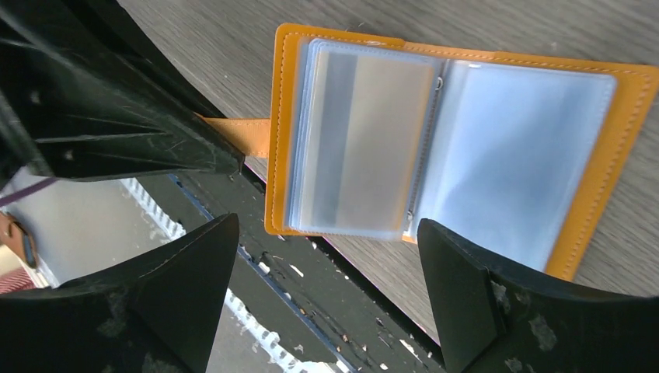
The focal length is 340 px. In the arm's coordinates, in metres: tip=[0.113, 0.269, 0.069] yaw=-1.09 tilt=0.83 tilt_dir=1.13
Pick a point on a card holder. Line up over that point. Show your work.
Card holder: at (472, 139)
Where the gripper would land: (348, 213)
Offset right in the picture ~ 0.049 m
Offset up in the picture ~ 0.038 m
Picture right, in the arm's axes = (cos(yaw), sin(yaw)) = (cos(-1.09), sin(-1.09)) = (0.462, -0.887)
Picture up, in the arm's axes = (-sin(yaw), cos(yaw)) = (0.887, 0.462)
Move = offset right * picture right + offset up * picture up = 0.049 * (0.462, -0.887) + 0.038 * (0.887, 0.462) = (0.056, -0.026) m
Goal = tip + move = (0.113, 0.269) + (0.056, -0.026) = (0.169, 0.243) m
Distance to move = sqrt(0.056**2 + (-0.026)**2) = 0.062 m
Lined up before moving (within 0.02 m)? 0.062 >= 0.02, so no
